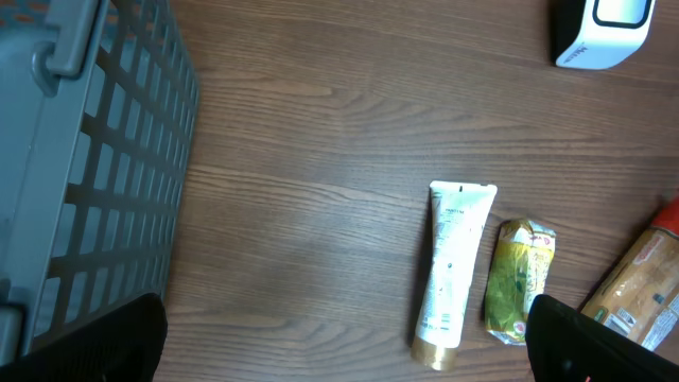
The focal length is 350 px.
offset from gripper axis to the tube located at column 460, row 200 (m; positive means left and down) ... -0.138, 0.111
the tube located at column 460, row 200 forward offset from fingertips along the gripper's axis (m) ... 0.282
